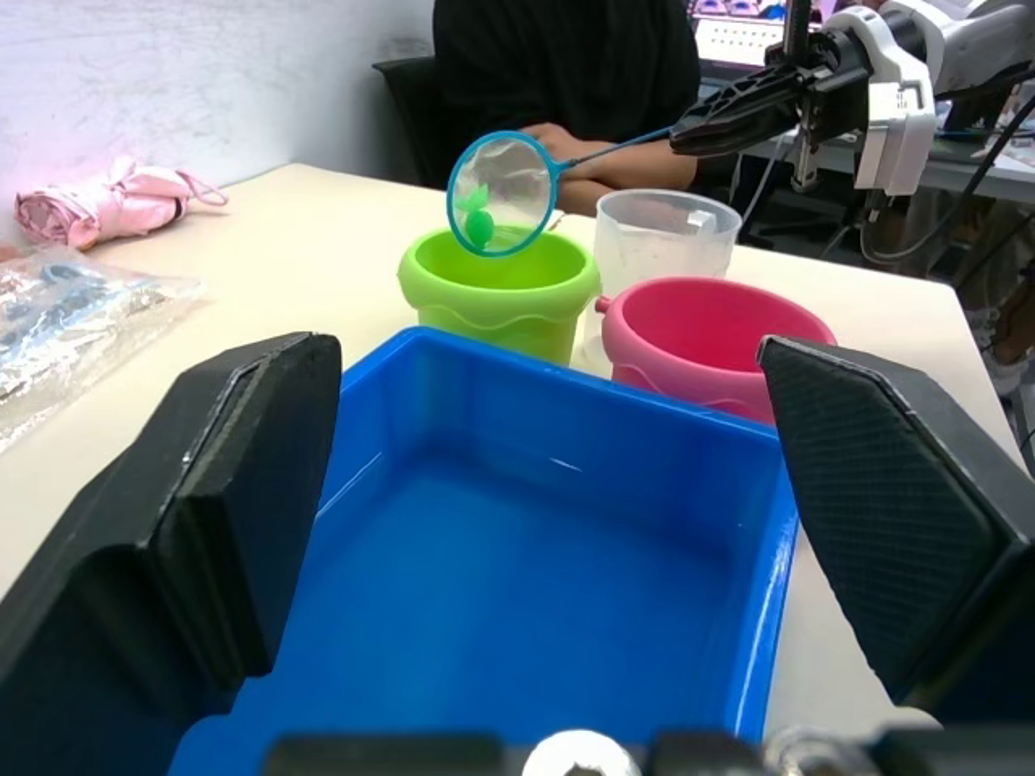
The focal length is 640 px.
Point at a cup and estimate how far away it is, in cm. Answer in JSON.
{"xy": [523, 299], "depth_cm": 34.1}
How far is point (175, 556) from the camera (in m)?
0.056
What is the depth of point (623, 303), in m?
0.335
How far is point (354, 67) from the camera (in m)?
0.870
